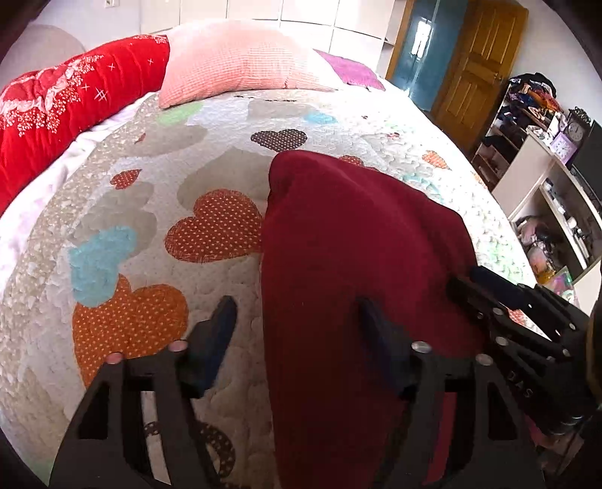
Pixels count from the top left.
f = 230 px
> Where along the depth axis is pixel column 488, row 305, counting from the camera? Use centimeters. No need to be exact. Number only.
10
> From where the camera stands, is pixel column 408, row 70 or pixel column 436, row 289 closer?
pixel column 436, row 289
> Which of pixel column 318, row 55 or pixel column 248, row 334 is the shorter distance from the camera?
pixel column 248, row 334
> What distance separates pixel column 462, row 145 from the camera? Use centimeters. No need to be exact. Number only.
194
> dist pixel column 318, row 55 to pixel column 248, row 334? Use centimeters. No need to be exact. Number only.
58
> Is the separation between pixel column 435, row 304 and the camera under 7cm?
no
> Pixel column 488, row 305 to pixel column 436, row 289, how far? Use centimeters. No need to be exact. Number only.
4
